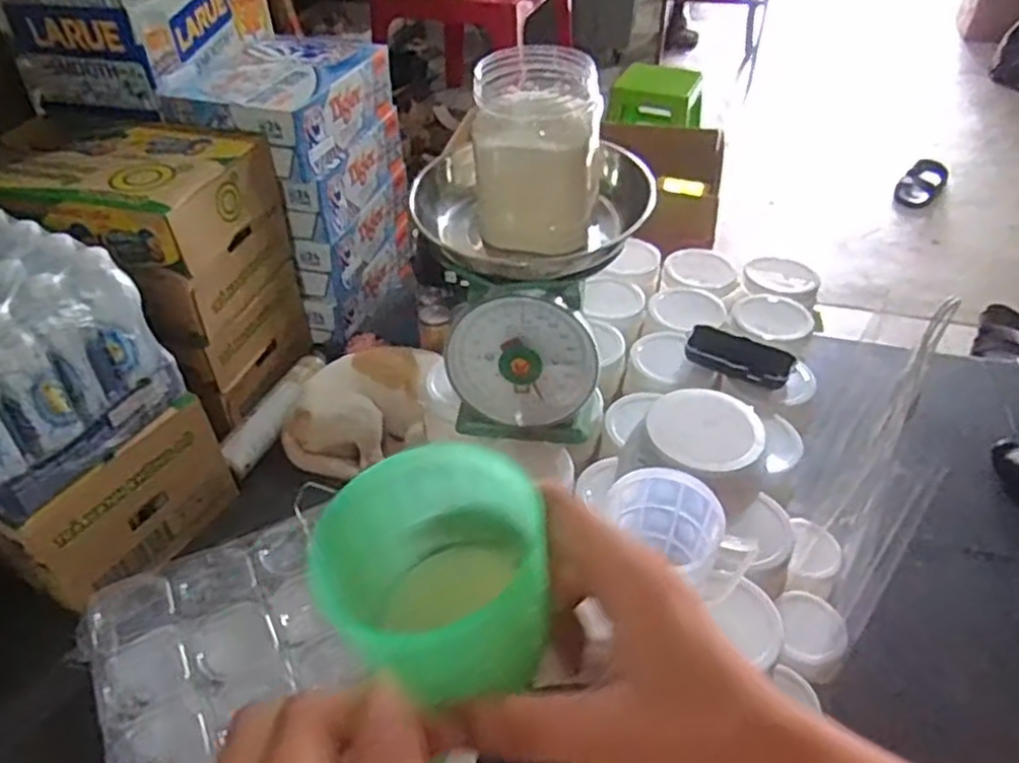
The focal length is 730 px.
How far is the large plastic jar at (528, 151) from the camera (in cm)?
58.0
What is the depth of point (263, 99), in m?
1.250
